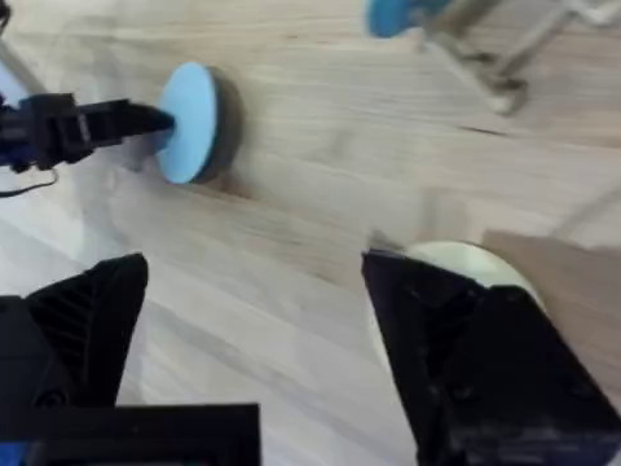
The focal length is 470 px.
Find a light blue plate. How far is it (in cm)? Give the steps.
Position in the image: (189, 92)
Edge pixels: (186, 182), (189, 63)
Apparent span = √((189 − 186)² + (182 − 63)²) = 119 px
Real span ≈ 11.4 cm
Distance from the camera = focal length × real span ÷ apparent span = 470 × 11.4 ÷ 119 = 45.0 cm
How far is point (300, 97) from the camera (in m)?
0.400
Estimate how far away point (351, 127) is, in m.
0.373
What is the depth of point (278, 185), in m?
0.414
